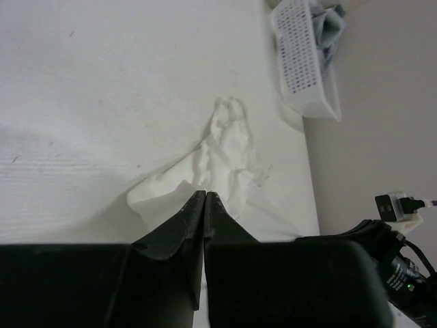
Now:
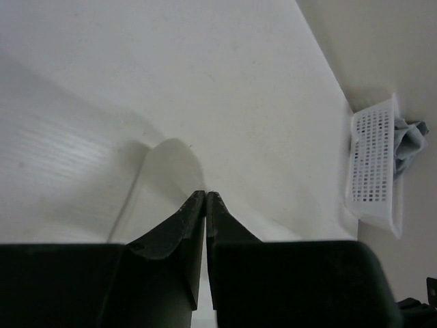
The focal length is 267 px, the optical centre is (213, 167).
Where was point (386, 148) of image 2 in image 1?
[307, 37]
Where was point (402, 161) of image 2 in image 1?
[328, 49]
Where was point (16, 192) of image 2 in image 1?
out of view
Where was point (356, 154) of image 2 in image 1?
[283, 50]
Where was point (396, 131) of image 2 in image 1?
[315, 19]
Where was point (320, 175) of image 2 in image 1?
[248, 73]
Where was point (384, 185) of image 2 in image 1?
[312, 70]
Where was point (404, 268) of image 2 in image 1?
[349, 146]
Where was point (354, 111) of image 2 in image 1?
[271, 8]
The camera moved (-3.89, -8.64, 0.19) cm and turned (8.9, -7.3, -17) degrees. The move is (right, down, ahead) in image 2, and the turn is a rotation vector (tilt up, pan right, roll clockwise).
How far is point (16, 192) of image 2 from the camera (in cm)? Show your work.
In image 1: out of view, so can't triangulate
Depth ≈ 16.0 cm
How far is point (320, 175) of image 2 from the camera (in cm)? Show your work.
In image 1: (248, 73)
Lens distortion: small
Without the rotation = (248, 73) rotated by (-8.9, 7.3, 17) degrees = (301, 134)
Disparity in y = 134 − 175 = -41 px
Pixels from centre = 134 − 167 = -33 px
Depth = (focal length × move down − pixels from centre × move ahead) / disparity = (267 × (-8.64) − (-33) × 0.19) / (-41) = (-2306.88 − (-6.27)) / (-41) = -2300.61 / (-41) = 56.1 cm
